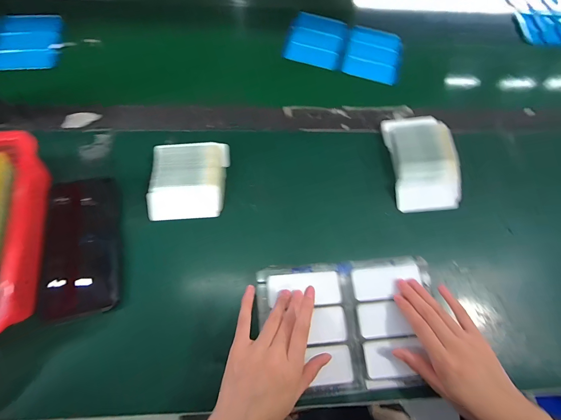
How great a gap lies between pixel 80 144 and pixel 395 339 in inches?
18.74

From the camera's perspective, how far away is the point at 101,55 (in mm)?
444

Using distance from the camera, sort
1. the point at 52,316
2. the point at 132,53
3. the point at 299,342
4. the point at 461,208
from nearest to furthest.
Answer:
the point at 299,342 → the point at 52,316 → the point at 132,53 → the point at 461,208

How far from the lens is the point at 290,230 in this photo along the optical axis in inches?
15.08

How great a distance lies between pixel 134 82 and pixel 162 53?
7.6 centimetres

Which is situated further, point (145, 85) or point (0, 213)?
point (145, 85)

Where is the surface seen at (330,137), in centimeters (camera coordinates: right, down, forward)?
(7.3, -10.6, 40.8)

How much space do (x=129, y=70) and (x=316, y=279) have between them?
44.5 cm

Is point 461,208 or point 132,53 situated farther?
point 461,208

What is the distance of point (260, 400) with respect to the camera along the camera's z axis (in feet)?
0.774

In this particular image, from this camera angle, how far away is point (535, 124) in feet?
1.522

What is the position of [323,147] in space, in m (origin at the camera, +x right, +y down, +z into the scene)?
(0.062, -0.089, 0.399)

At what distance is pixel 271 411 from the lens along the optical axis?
0.778 ft

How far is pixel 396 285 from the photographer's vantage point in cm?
32.7

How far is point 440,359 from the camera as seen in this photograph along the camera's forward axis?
26.9 centimetres

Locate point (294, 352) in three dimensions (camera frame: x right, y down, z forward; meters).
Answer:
(0.013, 0.131, 0.257)

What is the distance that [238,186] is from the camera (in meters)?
0.380

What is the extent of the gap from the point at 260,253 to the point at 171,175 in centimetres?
15.0

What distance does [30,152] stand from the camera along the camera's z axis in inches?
12.84

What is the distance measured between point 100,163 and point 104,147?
0.94 inches

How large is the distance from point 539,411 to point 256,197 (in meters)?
0.363

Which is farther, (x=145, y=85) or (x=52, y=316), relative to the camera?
(x=145, y=85)

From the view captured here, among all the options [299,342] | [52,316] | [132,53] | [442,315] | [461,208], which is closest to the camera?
[299,342]
